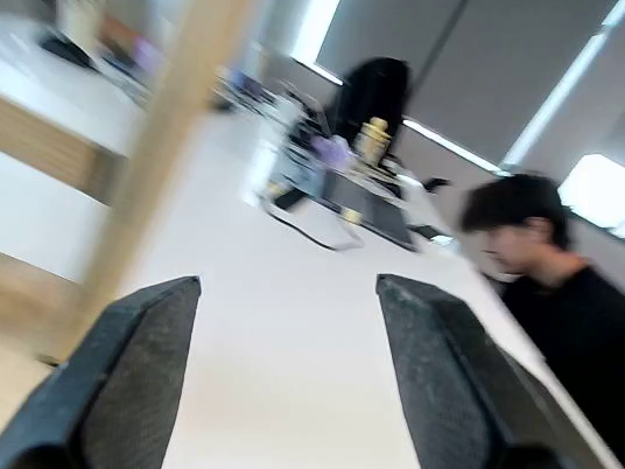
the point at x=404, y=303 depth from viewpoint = 8.3 cm
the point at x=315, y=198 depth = 60.2 cm
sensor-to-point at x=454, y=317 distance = 6.8 cm
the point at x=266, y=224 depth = 43.2 cm
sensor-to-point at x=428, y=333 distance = 7.0 cm
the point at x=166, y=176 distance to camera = 14.8 cm
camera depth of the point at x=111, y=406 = 5.5 cm
